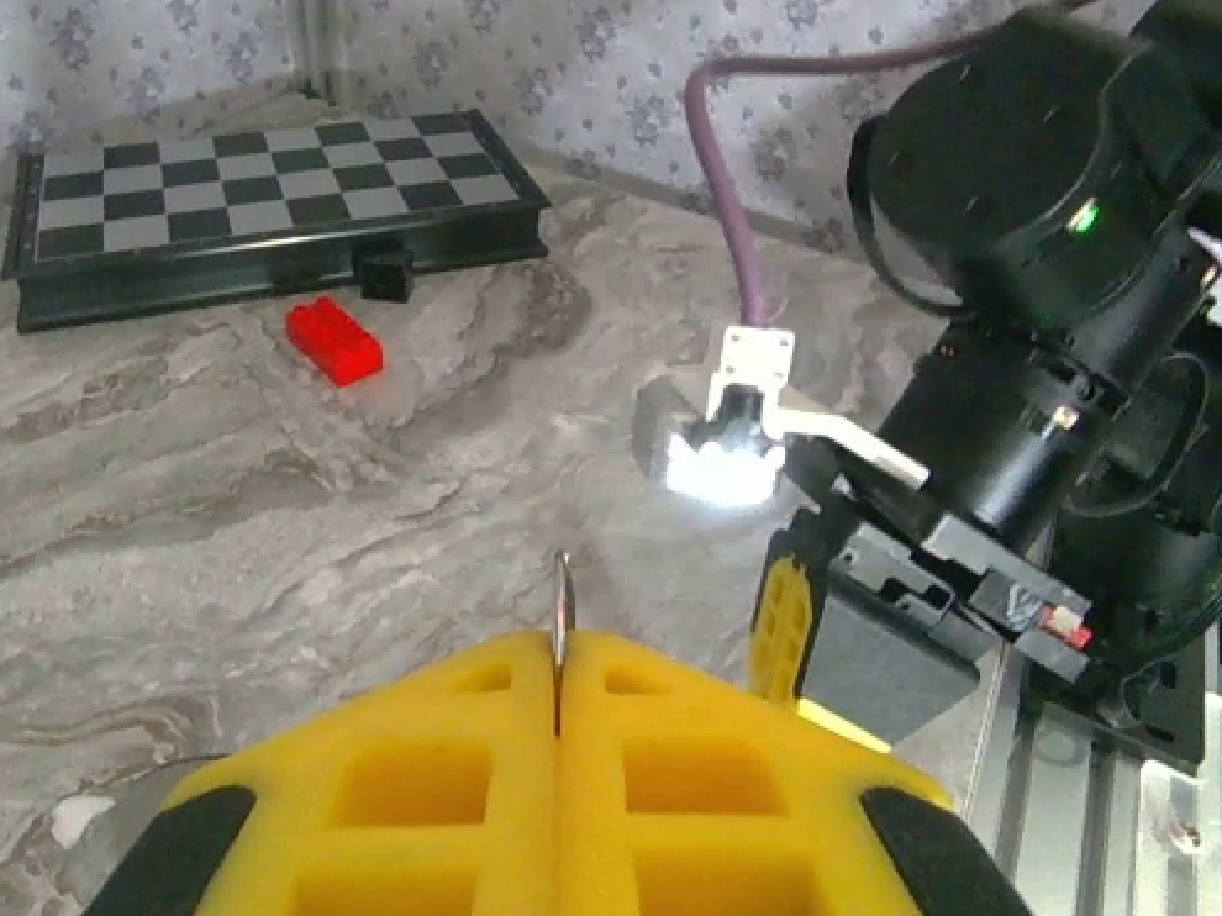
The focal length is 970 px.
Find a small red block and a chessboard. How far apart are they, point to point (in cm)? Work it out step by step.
Small red block: pixel (322, 327), depth ≈ 59.1 cm
Chessboard: pixel (159, 225), depth ≈ 63.8 cm
Offset across the image ≈ 13.6 cm
Depth offset = 63.8 − 59.1 = 4.7 cm
Total distance = √(offset across the image² + depth offset²) = √(13.6² + 4.7²) = 14.4 cm
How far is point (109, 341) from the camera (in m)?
0.599
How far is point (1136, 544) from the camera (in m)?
0.422
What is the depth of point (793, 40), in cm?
75.4
